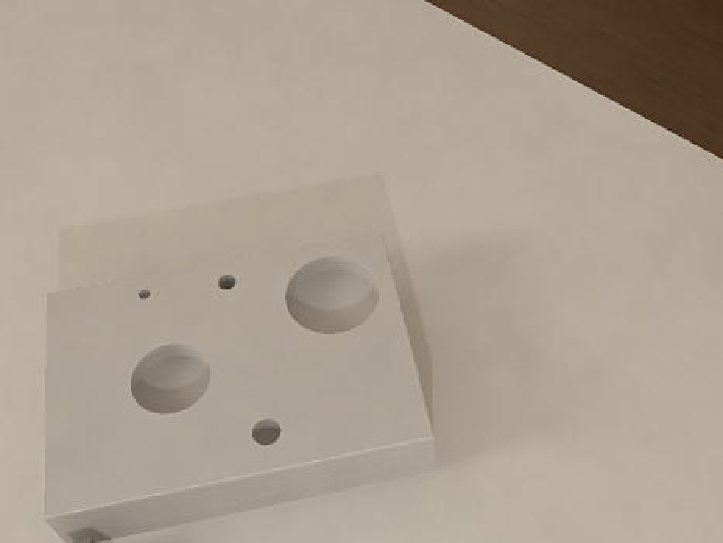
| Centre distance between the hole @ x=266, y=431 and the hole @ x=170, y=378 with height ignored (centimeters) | 4.8 |
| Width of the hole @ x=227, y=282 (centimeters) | 0.8 |
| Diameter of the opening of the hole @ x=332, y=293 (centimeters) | 4.0 |
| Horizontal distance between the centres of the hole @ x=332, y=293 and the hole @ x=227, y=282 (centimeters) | 4.7 |
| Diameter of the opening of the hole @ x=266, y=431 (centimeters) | 1.1 |
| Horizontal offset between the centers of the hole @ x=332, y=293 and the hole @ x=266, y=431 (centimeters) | 6.8 |
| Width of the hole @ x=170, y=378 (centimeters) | 3.2 |
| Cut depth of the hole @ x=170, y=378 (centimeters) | 1.0 |
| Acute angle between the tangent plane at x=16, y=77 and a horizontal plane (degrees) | 0 |
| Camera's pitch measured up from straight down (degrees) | 36 |
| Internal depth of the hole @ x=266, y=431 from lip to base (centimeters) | 0.8 |
